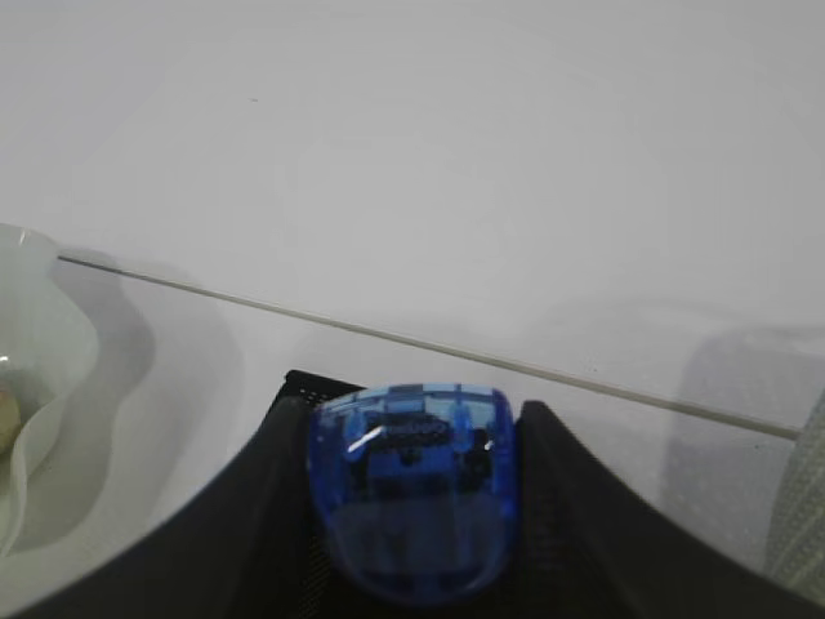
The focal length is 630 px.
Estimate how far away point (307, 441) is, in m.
0.105
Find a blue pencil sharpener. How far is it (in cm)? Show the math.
Position in the image: (413, 484)
Edge pixels: (313, 502), (519, 488)
Size in pixels = √((519 - 313)² + (502 - 488)²) = 206 px
Physical size ≈ 3.5 cm
Distance = focal length · physical size / size in pixels = 630 · 3.5 / 206 = 10.7 cm
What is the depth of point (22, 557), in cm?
24.6
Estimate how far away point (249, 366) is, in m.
0.298
